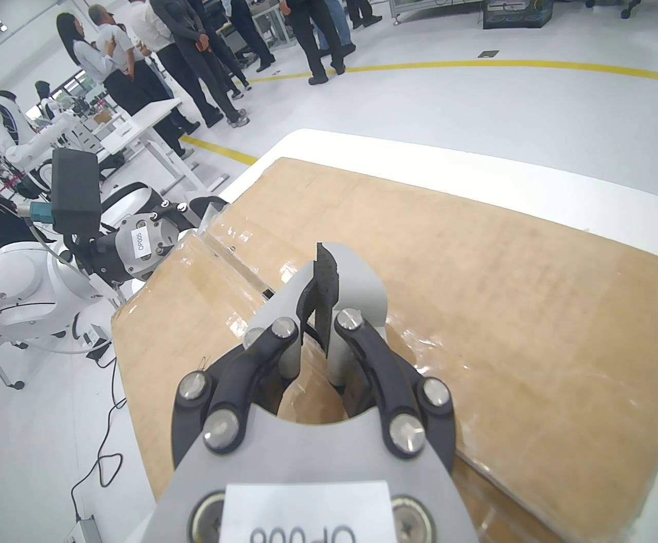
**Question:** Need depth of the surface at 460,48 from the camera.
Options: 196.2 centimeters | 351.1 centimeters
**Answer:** 196.2 centimeters

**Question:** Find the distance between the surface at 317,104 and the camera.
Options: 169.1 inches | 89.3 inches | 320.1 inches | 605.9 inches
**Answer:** 89.3 inches

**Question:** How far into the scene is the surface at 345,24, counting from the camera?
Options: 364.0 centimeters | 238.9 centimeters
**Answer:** 238.9 centimeters

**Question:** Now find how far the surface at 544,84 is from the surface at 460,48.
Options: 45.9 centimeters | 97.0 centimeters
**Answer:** 97.0 centimeters

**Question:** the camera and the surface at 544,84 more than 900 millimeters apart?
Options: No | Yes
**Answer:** Yes

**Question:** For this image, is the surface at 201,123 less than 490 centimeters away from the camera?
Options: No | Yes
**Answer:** Yes

